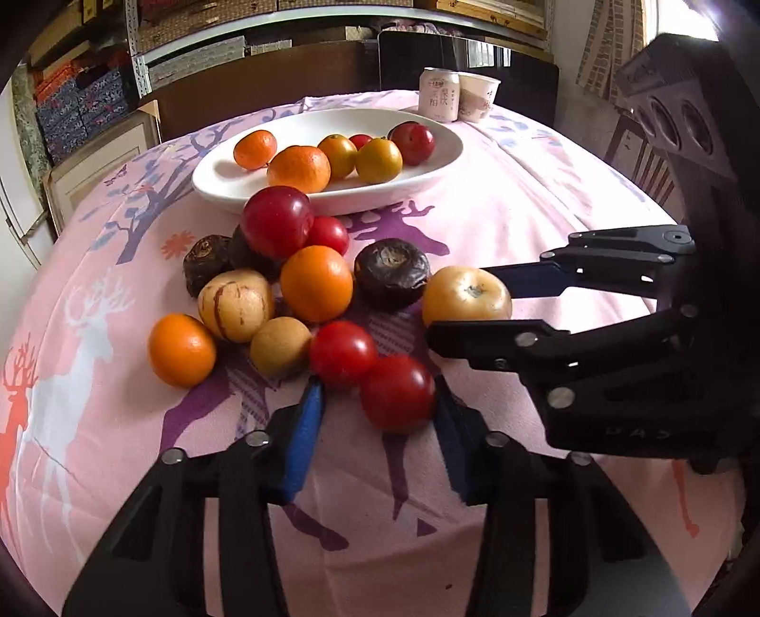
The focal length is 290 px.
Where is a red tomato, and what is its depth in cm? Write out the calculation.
Location: (397, 393)
Endpoints: (397, 355), (397, 432)
Span in pixels = 432 − 355 = 77 px
Actual span ≈ 2.9 cm
Depth = focal length × actual span / span in pixels = 290 × 2.9 / 77 = 10.9 cm
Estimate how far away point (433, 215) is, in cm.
20.7
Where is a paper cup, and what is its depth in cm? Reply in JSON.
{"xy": [476, 88], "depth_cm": 33.7}
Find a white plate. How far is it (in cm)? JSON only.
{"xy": [220, 178], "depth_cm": 23.2}
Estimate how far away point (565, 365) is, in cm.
7.4
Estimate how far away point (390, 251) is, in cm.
15.4
